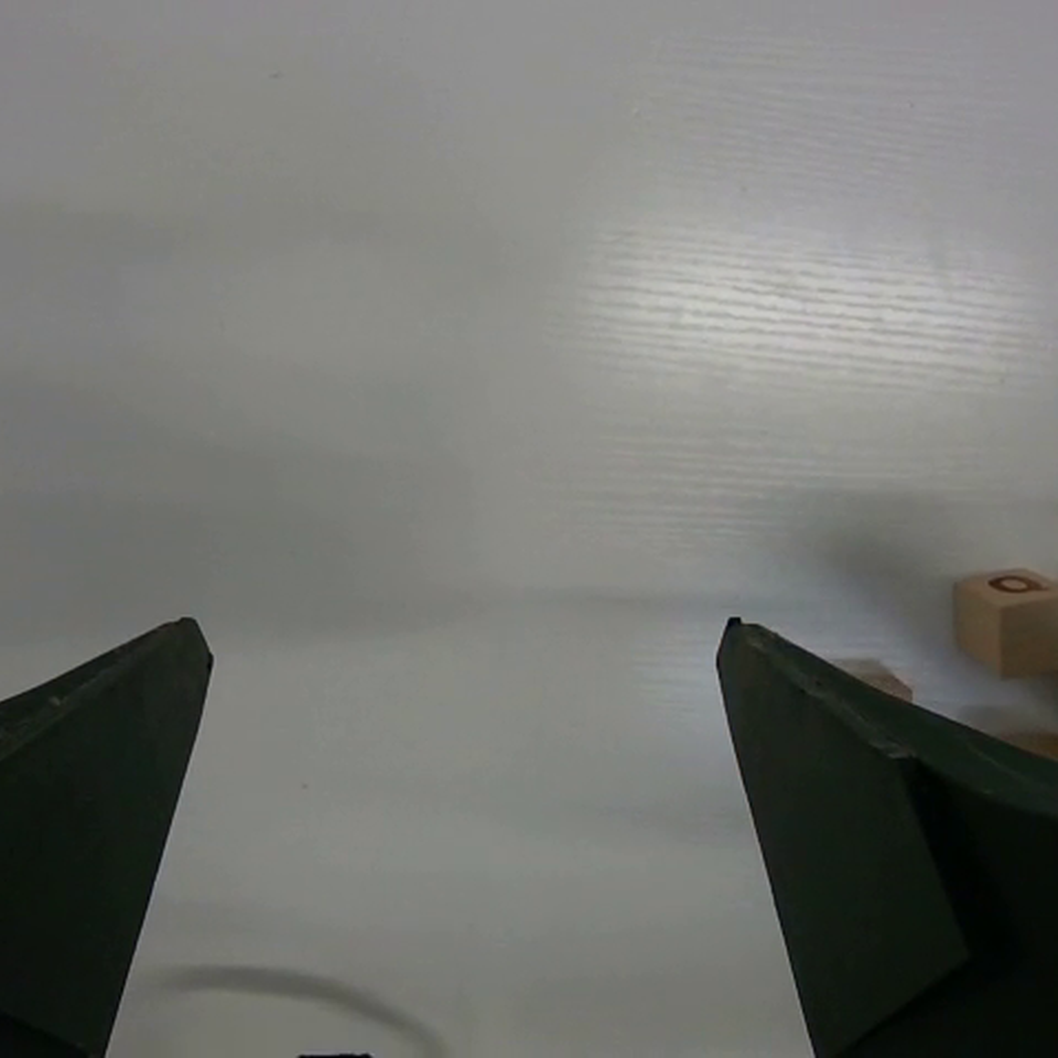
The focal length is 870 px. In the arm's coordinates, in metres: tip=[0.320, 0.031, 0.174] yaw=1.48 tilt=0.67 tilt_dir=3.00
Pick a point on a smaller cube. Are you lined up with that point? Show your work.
Smaller cube: at (1015, 618)
Spot straight below the gripper: (458, 490)
Error right in the picture ≈ 0.197 m
Error up in the picture ≈ -0.046 m
Picture right, in the arm's axes = (cos(yaw), sin(yaw)) = (cos(1.48), sin(1.48)) = (0.091, 0.996)
Picture up, in the arm's axes = (-sin(yaw), cos(yaw)) = (-0.996, 0.091)
Move = error right × picture right + error up × picture up = 0.197 × (0.091, 0.996) + (-0.046) × (-0.996, 0.091) = (0.064, 0.192) m
Goal = tip + move = (0.320, 0.031) + (0.064, 0.192) = (0.384, 0.223) m
Length of the move = √(0.064² + 0.192²) = 0.202 m
Lined up (within 0.02 m)? 0.202 ≥ 0.02, so no
